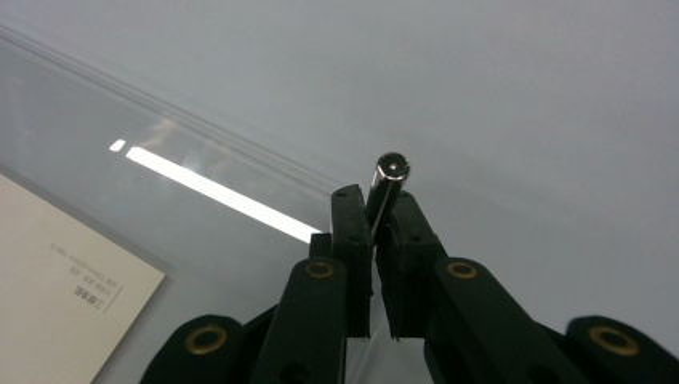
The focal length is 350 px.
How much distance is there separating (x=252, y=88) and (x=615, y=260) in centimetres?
15.5

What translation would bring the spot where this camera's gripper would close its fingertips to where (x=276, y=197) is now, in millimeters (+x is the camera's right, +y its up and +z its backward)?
(-32, 4, -18)

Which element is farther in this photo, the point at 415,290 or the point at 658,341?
the point at 658,341

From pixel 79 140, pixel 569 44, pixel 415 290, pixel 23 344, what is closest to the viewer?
pixel 415 290

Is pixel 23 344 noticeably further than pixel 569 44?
No

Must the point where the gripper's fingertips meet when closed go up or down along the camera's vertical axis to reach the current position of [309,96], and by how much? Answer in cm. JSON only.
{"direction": "up", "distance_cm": 4.6}

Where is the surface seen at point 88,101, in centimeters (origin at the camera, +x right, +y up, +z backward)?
(-10.4, 3.7, -14.4)

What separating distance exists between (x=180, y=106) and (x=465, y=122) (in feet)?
0.387

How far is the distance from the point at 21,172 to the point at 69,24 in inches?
2.85

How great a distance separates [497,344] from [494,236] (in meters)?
0.084

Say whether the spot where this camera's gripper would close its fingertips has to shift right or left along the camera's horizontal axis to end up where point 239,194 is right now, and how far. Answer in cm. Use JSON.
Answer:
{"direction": "left", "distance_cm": 4.6}

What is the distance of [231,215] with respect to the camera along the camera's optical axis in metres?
0.128

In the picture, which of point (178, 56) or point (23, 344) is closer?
point (23, 344)

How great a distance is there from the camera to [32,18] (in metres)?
0.158

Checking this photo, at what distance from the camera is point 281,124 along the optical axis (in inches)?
5.57

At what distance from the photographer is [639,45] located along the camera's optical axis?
15.9 cm

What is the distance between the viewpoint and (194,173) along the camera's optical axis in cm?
13.4

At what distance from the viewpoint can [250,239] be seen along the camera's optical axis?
125 mm

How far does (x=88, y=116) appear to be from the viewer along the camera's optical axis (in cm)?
14.1

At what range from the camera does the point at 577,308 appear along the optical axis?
0.120 meters

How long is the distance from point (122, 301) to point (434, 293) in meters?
0.106

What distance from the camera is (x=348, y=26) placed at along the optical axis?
159mm

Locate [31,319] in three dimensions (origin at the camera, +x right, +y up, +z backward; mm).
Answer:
(-102, -43, -115)

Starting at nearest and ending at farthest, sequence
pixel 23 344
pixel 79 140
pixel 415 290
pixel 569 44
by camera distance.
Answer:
1. pixel 415 290
2. pixel 23 344
3. pixel 79 140
4. pixel 569 44

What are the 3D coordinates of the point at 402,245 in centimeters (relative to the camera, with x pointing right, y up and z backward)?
(1.4, -1.2, -7.6)

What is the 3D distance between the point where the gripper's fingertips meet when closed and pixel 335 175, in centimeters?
2.8

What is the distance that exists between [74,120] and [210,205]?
7.0cm
